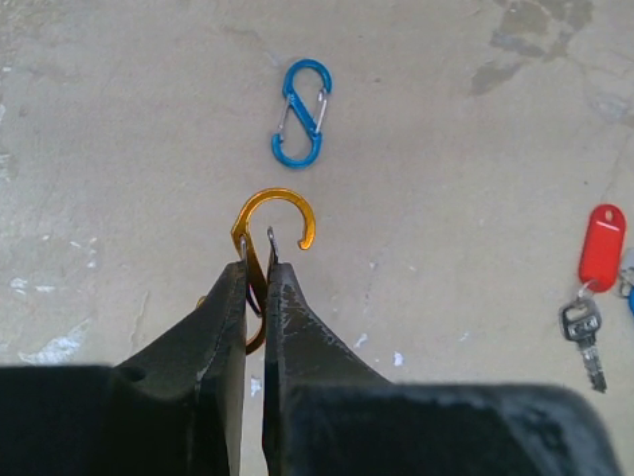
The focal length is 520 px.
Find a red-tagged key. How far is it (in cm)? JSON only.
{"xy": [607, 226], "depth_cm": 28.3}
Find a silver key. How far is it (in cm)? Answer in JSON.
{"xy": [580, 318], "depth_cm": 27.9}
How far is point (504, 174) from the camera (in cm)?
27.3
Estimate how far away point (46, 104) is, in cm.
22.2
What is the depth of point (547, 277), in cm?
27.7
